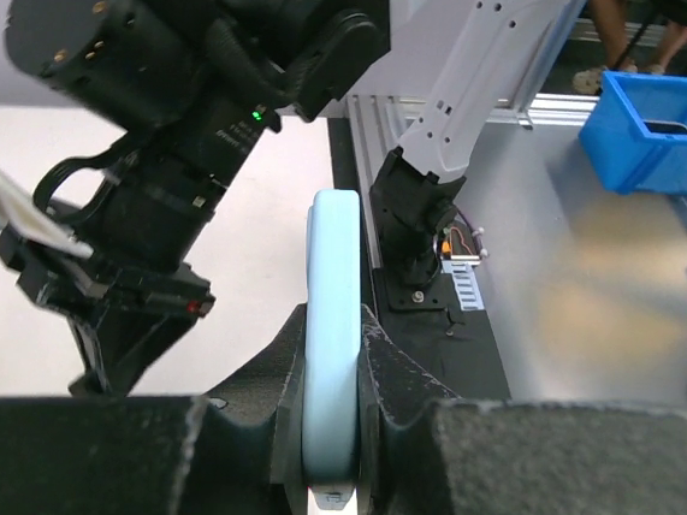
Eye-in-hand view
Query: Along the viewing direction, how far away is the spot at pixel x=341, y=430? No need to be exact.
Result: approximately 10 cm
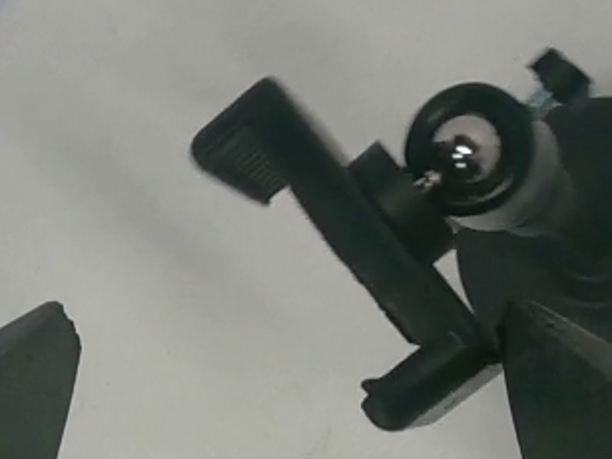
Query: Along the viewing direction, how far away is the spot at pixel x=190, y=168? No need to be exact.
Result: approximately 41 cm
